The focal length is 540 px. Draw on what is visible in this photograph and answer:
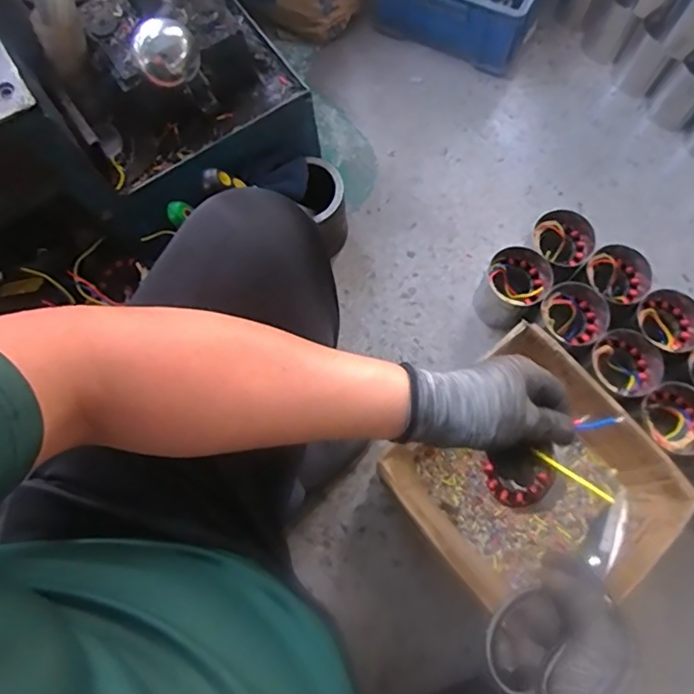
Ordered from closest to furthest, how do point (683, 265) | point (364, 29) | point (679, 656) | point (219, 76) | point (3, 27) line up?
point (3, 27)
point (219, 76)
point (679, 656)
point (683, 265)
point (364, 29)

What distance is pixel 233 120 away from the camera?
698mm

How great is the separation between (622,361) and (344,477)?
1.431ft

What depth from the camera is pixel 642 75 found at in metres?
0.91

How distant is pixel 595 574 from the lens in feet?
1.40

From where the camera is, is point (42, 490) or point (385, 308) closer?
point (42, 490)

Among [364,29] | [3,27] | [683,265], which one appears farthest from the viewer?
[364,29]

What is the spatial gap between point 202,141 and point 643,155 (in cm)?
75.6

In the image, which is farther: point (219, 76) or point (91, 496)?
point (219, 76)

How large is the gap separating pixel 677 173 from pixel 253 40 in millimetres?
751

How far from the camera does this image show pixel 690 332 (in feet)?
2.47

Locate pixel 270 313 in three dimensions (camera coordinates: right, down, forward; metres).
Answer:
(-0.058, -0.027, 0.420)

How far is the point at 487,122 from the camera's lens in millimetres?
951

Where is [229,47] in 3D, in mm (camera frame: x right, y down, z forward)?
(-142, -363, 629)

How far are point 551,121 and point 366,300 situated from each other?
0.47 metres

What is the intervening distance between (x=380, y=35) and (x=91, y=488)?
917 mm

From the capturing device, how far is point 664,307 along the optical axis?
0.77 metres

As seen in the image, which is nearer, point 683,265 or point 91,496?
point 91,496

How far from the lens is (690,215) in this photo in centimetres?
89.0

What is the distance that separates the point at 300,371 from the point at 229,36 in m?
0.47

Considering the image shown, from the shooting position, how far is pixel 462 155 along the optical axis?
0.95 m

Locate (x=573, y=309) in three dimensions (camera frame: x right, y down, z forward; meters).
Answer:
(0.335, -0.057, 0.790)

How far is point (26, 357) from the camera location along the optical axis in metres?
0.30
